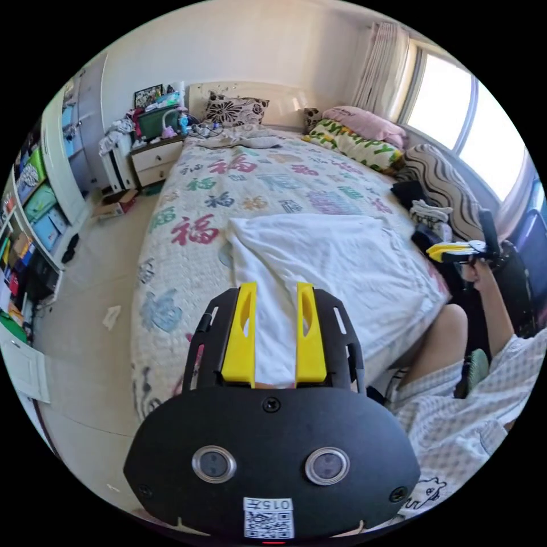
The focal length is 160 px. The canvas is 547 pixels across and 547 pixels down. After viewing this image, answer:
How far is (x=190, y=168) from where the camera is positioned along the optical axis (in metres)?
0.617

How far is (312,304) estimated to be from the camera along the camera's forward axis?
0.095 m

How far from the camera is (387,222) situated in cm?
50.9

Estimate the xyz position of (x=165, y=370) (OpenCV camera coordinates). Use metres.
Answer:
(-0.158, 0.139, 0.175)

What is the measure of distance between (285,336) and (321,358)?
0.189 m

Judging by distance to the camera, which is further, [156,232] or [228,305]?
[156,232]

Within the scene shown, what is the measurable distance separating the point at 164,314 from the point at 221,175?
1.838 ft

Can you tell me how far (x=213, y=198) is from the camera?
0.453 metres

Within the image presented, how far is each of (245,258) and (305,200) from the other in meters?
0.314

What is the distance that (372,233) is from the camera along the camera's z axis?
44.4 centimetres

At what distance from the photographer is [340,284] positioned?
0.970 ft

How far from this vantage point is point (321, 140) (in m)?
1.170

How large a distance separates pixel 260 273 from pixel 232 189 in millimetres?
355

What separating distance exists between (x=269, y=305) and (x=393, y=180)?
153.6 cm

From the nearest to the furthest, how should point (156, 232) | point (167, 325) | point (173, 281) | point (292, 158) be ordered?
1. point (167, 325)
2. point (173, 281)
3. point (156, 232)
4. point (292, 158)

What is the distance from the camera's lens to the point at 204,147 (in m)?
0.857

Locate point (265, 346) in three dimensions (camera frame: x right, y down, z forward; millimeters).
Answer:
(-13, 107, 221)

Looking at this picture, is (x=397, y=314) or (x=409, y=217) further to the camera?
(x=409, y=217)

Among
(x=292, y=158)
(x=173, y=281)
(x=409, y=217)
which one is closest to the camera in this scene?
(x=173, y=281)

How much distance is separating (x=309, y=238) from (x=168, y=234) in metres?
0.353

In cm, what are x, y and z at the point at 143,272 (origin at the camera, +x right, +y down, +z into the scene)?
(-28.6, -0.4, 28.2)

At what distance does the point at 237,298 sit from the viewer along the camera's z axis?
10.2cm

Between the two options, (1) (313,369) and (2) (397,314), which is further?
(2) (397,314)
